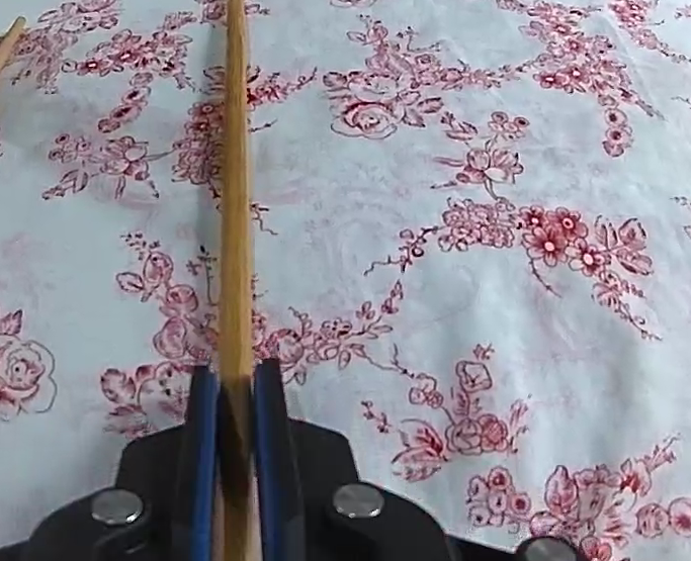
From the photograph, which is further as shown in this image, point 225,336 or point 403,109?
point 403,109

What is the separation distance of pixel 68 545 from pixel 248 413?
0.056 meters

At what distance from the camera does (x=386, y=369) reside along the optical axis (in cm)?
13.4

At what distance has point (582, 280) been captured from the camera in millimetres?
150

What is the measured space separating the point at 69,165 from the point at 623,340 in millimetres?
157

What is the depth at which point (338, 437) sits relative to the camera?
0.337 ft

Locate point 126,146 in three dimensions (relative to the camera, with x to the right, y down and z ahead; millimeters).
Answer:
(-63, -39, 170)

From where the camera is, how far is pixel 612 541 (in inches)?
4.39

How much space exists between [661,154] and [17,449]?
200 millimetres

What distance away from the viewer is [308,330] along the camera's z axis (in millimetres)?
138

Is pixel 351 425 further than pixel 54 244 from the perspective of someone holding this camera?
No

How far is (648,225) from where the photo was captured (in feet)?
0.533

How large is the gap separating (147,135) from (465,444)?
0.403 feet

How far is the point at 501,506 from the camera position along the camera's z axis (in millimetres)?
116

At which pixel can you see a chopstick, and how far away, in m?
[236, 181], 0.160 m

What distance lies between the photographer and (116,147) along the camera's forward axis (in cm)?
16.9

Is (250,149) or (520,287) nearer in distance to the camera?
(520,287)

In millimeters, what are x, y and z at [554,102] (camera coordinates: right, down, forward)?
(71, -57, 193)
